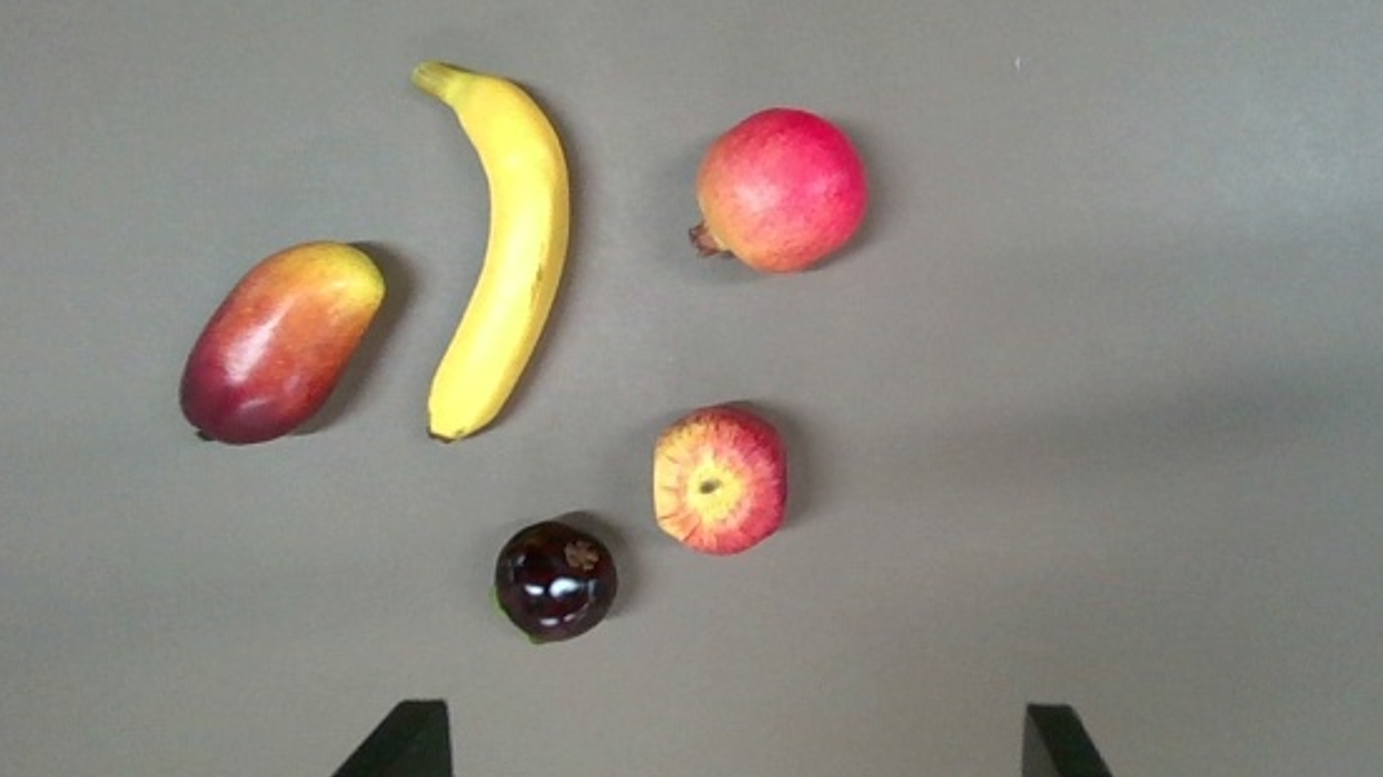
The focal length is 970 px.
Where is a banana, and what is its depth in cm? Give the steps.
Position in the image: (507, 126)
Edge pixels: (488, 76), (503, 406)
Size in pixels = √((503 − 488)² + (406 − 76)²) = 330 px
Real size ≈ 16.3 cm
Distance = focal length × real size ÷ size in pixels = 970 × 16.3 ÷ 330 = 47.9 cm
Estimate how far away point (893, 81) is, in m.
0.49
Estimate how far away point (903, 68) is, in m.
0.49
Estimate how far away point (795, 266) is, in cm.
45.8
